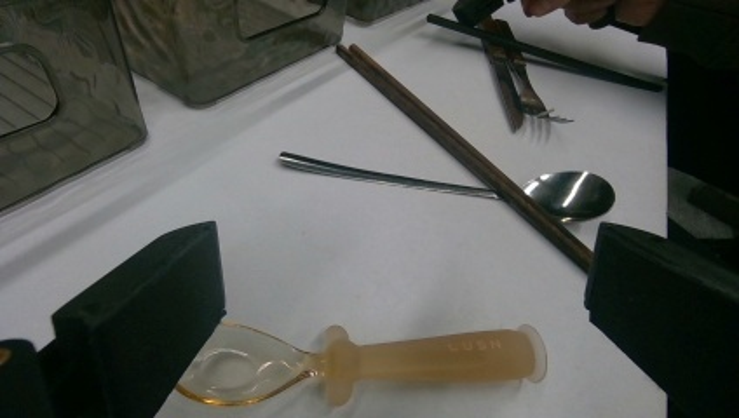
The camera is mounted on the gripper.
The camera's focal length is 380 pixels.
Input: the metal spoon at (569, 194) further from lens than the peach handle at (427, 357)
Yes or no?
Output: yes
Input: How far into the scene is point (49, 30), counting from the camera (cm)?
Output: ~13.5 cm
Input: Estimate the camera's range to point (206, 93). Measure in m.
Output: ~0.217 m
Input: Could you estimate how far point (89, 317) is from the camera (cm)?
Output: ~5.3 cm
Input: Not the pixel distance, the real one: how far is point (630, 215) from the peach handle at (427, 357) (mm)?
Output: ~175 mm
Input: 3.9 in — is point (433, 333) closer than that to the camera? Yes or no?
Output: no
